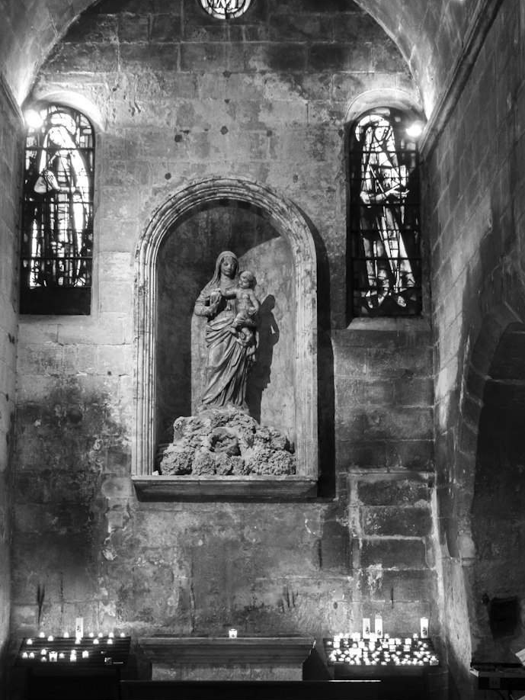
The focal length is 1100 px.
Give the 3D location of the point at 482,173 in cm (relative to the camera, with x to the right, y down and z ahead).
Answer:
(169, -135, 851)

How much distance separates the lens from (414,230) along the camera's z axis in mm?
11218

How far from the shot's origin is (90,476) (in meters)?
10.5

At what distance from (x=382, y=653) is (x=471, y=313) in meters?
3.04

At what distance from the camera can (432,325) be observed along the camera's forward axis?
10.8 m

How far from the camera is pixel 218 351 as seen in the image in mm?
10781

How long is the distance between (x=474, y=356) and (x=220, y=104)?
162 inches

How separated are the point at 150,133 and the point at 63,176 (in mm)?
993

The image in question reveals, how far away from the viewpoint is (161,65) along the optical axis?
11.3 metres

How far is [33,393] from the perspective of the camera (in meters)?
10.6

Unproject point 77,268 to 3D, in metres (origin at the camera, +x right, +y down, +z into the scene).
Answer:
(-1.85, -0.82, 10.98)

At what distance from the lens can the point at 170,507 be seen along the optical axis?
1044 cm

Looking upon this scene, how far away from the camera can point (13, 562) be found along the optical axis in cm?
1026

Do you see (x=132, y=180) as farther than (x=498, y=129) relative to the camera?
Yes

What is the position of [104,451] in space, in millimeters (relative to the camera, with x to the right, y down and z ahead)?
(-1514, 965, 10510)

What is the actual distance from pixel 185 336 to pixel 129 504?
1.88 m

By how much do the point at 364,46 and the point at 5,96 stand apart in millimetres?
3708

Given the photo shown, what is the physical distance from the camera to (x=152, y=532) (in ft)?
34.1

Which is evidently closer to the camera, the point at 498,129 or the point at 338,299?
the point at 498,129

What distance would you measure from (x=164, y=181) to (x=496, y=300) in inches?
170
